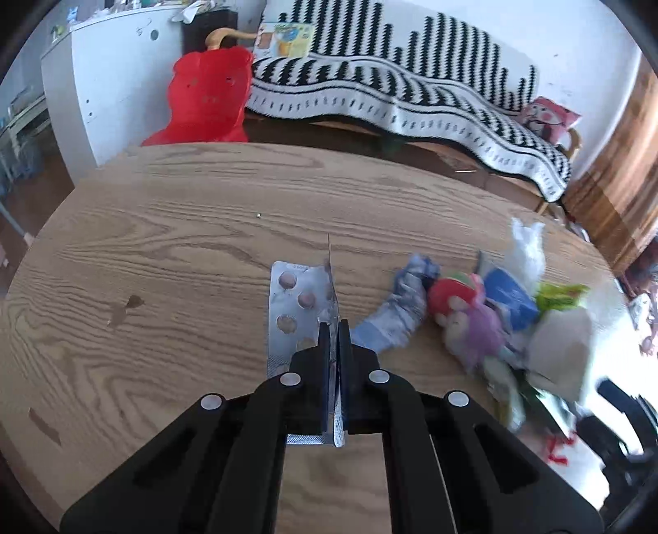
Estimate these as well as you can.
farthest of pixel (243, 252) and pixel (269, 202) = Pixel (269, 202)
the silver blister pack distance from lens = 0.123 metres
